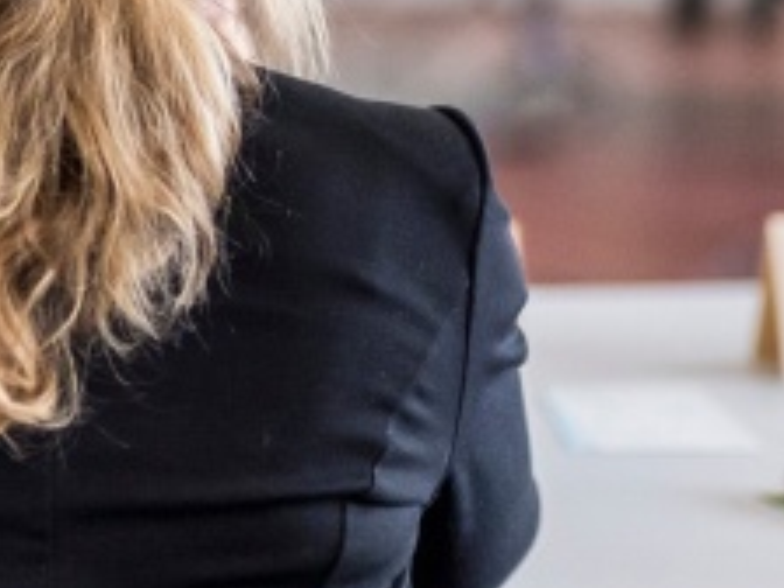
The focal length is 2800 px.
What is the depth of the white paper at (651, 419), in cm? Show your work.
Edge pixels: (550, 419), (736, 419)
True size ≈ 12.6 cm
Size in pixels = 736 - 550 = 186 px
Depth = focal length * true size / size in pixels = 2800 * 12.6 / 186 = 189.7 cm
